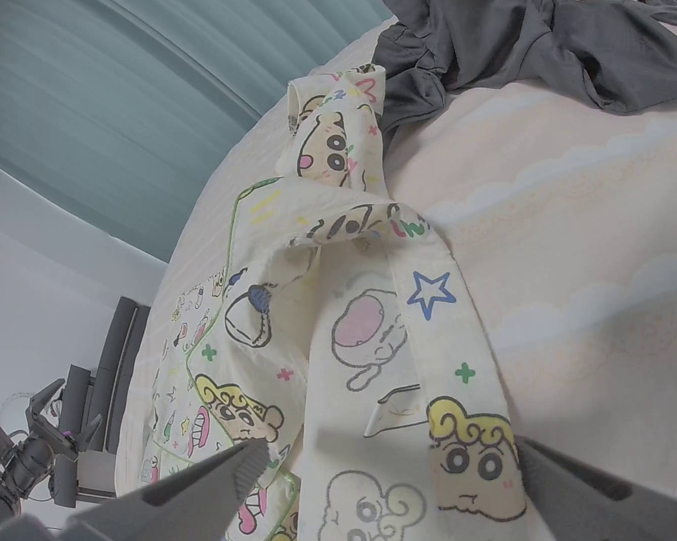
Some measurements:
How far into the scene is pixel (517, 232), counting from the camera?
around 9.9 cm
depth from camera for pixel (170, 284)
around 70.2 cm
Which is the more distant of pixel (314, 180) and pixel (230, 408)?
pixel (314, 180)
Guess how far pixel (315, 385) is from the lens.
around 11.5 cm
